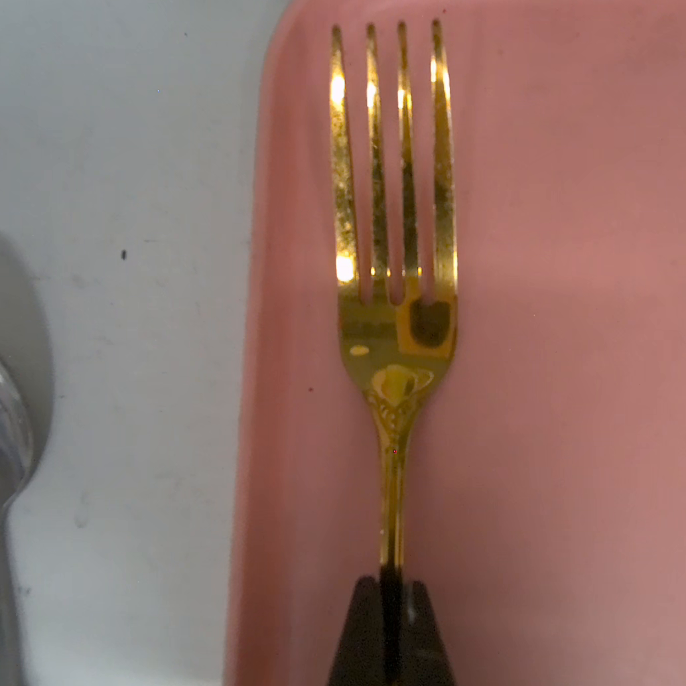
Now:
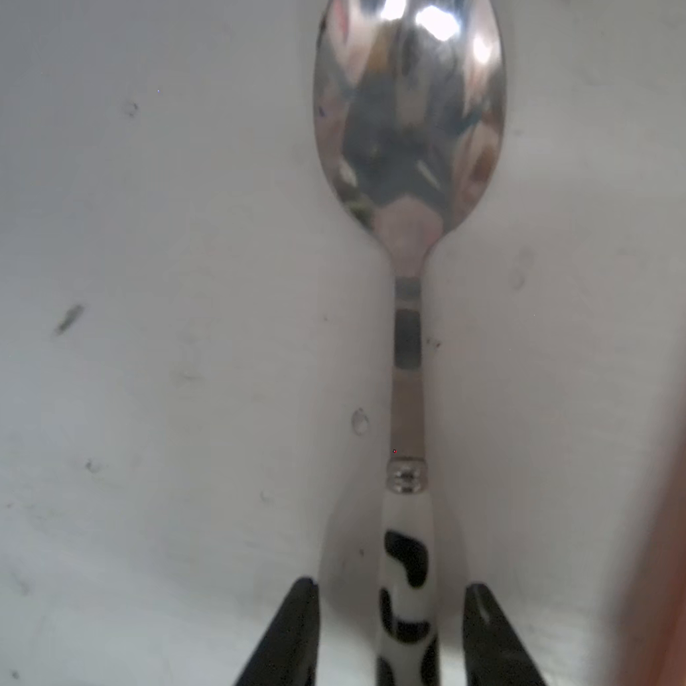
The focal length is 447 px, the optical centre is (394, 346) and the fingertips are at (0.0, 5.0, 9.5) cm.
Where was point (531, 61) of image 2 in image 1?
[64, 338]
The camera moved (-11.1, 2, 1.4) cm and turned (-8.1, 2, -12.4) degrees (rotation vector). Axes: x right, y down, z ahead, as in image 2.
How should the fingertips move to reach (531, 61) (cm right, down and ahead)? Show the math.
In image 1: (64, 338)
Lens distortion: small
With the camera's turn undone = (64, 338) rotated by (8.1, -2, 12.4) degrees = (48, 197)
Parallax in x = 48 - 531 = -483 px
Pixels from centre = 48 - 394 = -346 px
Depth = (focal length × move right - pixels from centre × move ahead) / parallax = (447 × (-11.1) - (-346) × 1.4) / (-483) = (-4961.7 - (-484.4)) / (-483) = -4477.3 / (-483) = 9.3 cm
Right of the camera ≈ 2.8 cm
Down from the camera ≈ -5.6 cm
Offset = (right, down, depth) - fingertips = (2.8, -5.6, 9.3) - (0.0, 5.0, 9.5) = (2.8, -10.6, -0.2) cm
Between the fingers? no
